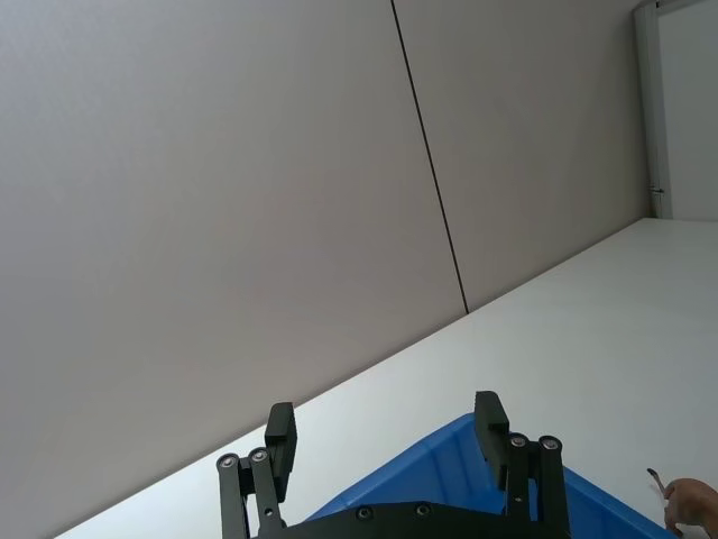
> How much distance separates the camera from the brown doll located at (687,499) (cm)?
Approximately 26.5 cm
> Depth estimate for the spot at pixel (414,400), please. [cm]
Approximately 50.1 cm
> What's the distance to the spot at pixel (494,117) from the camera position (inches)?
Approximately 24.7 in
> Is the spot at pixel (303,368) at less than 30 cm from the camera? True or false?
False
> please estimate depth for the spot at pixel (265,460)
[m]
Approximately 0.149 m
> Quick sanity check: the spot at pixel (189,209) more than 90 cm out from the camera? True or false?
False
